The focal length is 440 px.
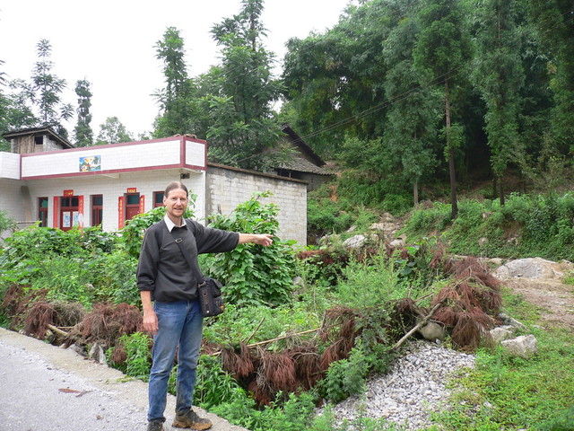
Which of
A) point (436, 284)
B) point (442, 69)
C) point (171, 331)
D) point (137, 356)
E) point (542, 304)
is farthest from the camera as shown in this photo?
point (442, 69)

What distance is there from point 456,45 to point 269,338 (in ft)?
61.2

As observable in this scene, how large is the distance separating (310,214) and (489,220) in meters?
9.05

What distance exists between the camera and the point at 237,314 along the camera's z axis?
5.75m

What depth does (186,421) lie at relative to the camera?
135 inches

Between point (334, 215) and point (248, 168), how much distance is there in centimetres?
567

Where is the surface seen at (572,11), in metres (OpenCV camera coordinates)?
(9.88, -7.06, 15.12)

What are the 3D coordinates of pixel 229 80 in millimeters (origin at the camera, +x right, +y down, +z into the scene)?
(-3270, -7630, 24703)

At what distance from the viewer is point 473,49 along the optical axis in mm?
19734

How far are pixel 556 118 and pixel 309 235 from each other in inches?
466

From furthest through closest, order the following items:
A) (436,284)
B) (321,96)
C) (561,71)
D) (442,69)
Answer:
(321,96) > (442,69) > (561,71) > (436,284)

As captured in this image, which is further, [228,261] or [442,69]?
[442,69]

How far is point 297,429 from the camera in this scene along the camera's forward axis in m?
3.39

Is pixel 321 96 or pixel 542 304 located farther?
pixel 321 96

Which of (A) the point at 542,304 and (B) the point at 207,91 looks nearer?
(A) the point at 542,304

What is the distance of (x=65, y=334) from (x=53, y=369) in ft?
3.83

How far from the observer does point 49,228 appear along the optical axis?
968 centimetres

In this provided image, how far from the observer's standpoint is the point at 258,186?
701 inches

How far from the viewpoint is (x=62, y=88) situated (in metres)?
42.0

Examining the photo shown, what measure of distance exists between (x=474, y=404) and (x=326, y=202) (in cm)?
2357

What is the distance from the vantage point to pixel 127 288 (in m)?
6.99

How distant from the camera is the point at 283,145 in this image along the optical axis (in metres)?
26.0

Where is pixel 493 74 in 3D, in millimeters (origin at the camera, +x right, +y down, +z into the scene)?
(8411, -5711, 17781)
